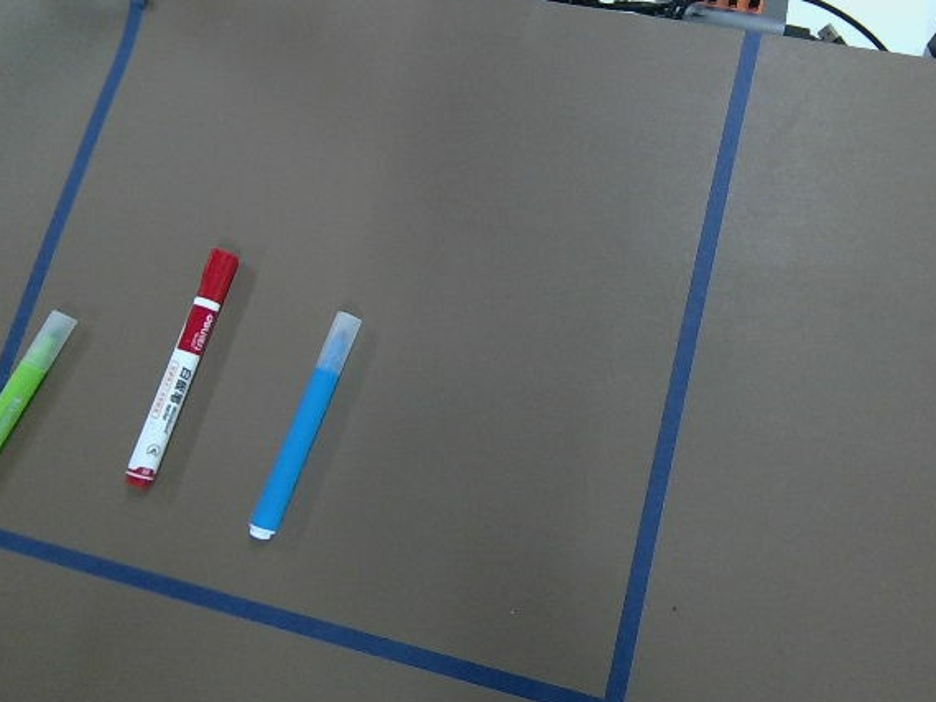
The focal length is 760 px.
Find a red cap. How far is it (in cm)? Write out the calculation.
Position in the image: (221, 267)
Endpoints: (209, 297), (227, 252)
Size in pixels = √((227 − 209)² + (297 − 252)²) = 48 px
Real size ≈ 3.0 cm
Depth = focal length × real size / size in pixels = 760 × 3.0 / 48 = 47.5 cm
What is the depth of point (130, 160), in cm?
49.0
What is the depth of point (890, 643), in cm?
38.3
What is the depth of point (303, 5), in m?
0.504
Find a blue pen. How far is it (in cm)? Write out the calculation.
Position in the image: (316, 401)
Endpoints: (258, 539), (351, 316)
Size in pixels = √((351 − 258)² + (539 − 316)²) = 242 px
Real size ≈ 13.3 cm
Depth = focal length × real size / size in pixels = 760 × 13.3 / 242 = 41.8 cm
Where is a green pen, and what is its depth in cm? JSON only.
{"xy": [48, 341], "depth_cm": 45.7}
